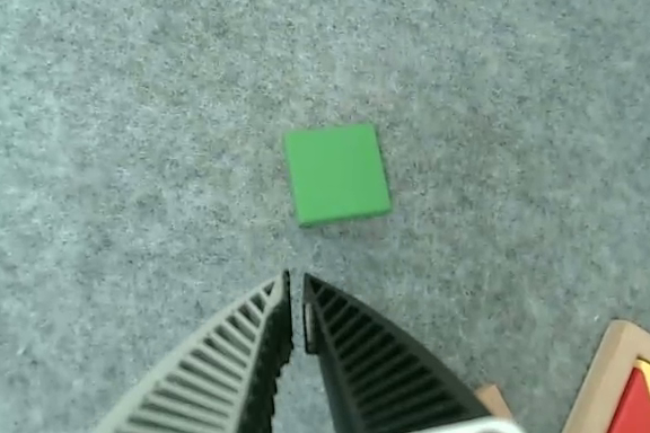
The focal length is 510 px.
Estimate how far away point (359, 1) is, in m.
0.188
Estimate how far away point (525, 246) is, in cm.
19.3
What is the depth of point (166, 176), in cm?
16.9
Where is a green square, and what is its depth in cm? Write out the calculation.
Pixel: (335, 174)
Endpoints: (290, 179), (384, 165)
Span in pixels = √((384 - 290)² + (179 - 165)²) = 95 px
Actual span ≈ 3.3 cm
Distance = focal length · actual span / span in pixels = 510 · 3.3 / 95 = 17.7 cm
